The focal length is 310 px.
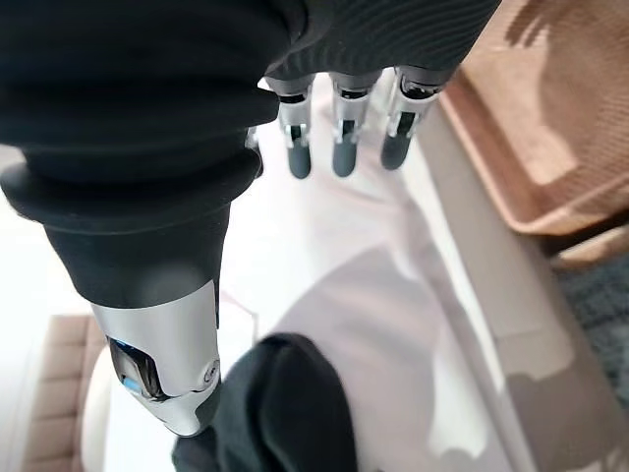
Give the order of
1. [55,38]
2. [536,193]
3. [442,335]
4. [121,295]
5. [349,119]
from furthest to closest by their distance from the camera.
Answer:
[536,193] > [442,335] > [349,119] > [121,295] > [55,38]

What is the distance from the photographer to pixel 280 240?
428 millimetres

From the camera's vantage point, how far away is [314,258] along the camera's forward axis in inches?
15.48

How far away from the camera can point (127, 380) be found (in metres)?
0.07

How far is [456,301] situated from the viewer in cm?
39.9

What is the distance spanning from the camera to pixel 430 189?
18.39 inches

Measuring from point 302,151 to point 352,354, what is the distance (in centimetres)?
24.6

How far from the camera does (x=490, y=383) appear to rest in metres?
0.36

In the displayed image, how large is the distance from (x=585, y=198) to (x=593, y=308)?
0.27 metres

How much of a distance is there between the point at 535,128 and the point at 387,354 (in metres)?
0.43

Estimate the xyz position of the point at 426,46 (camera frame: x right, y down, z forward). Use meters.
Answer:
(0.033, -0.054, 0.084)

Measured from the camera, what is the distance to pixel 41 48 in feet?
0.13

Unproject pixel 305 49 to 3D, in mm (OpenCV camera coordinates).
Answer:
(1, -53, 83)

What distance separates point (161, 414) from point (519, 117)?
2.055ft

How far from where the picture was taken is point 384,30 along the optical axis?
77 mm

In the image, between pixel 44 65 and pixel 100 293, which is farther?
pixel 100 293

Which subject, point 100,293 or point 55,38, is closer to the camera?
point 55,38

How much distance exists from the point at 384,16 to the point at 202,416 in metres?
0.11

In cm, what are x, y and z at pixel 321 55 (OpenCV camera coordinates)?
(0.5, -5.3, 8.6)

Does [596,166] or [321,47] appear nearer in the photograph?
[321,47]

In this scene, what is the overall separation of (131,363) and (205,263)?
3.0 centimetres

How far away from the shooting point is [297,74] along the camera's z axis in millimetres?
95

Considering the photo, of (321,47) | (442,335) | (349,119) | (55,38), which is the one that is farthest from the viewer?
(442,335)
